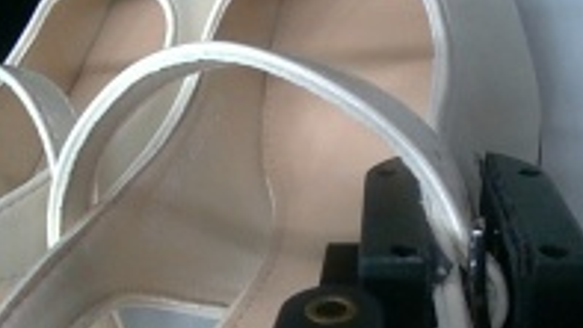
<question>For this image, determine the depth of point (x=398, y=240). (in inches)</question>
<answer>Around 3.2 in.</answer>
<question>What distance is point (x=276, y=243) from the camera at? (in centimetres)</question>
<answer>Approximately 17.0 cm.</answer>
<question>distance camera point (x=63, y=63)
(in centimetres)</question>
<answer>Roughly 20.4 cm from the viewpoint.</answer>
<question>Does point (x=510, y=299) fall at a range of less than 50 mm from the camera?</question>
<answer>no</answer>
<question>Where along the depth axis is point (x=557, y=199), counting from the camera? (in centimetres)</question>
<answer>Approximately 8.6 cm.</answer>
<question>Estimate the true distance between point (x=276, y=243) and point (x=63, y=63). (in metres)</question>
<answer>My estimate is 0.088 m.</answer>
